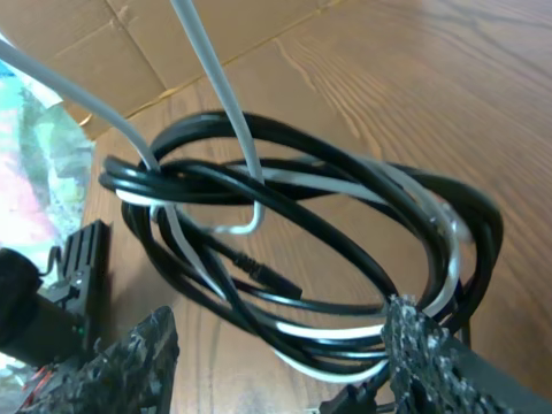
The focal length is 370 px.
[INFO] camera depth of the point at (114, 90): 81 centimetres
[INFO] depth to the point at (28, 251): 100 centimetres
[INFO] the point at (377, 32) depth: 64 centimetres
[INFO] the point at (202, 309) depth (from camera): 40 centimetres
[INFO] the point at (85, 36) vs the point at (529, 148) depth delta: 36 centimetres
